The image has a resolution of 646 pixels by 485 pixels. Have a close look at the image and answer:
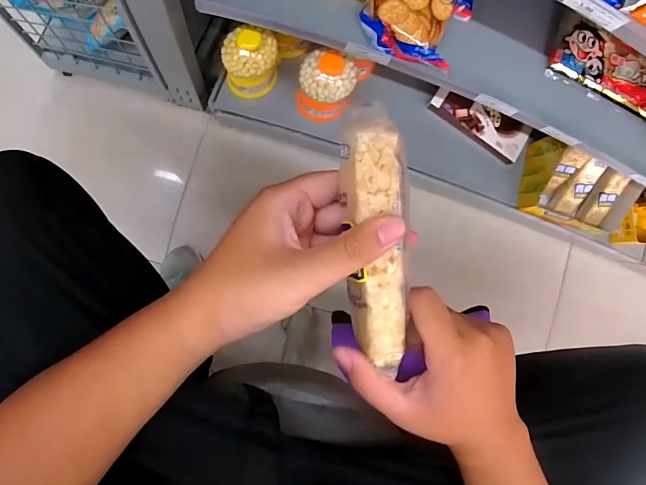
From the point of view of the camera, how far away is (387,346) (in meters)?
0.29

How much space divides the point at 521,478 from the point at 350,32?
0.48m

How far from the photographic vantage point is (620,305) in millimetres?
910

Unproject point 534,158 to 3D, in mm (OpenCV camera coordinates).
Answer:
(375, -158, 747)

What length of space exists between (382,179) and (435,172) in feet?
1.85

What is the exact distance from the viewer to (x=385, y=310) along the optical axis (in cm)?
27.6

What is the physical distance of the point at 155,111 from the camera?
805mm

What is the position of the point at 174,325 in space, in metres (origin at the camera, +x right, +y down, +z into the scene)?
(-0.088, 0.046, 0.254)

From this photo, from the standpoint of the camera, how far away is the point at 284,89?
29.28 inches

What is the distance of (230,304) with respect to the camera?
0.825 feet

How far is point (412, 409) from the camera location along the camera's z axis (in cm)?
29.1

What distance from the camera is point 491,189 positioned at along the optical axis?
0.77 metres

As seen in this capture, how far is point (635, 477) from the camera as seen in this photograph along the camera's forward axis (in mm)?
320

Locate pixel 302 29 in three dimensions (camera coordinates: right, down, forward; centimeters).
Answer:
(-3.3, -24.6, 48.7)
